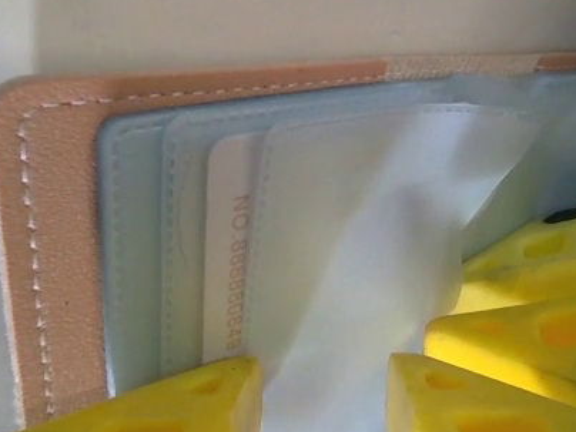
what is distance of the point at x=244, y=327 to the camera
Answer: Estimated at 0.095 meters.
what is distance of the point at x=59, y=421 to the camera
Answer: Estimated at 0.073 meters.
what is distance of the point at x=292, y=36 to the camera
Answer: Estimated at 0.082 meters.
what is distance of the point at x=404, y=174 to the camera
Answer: Estimated at 0.100 meters.
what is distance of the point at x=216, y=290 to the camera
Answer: Estimated at 0.089 meters.
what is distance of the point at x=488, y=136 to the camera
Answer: Estimated at 0.109 meters.
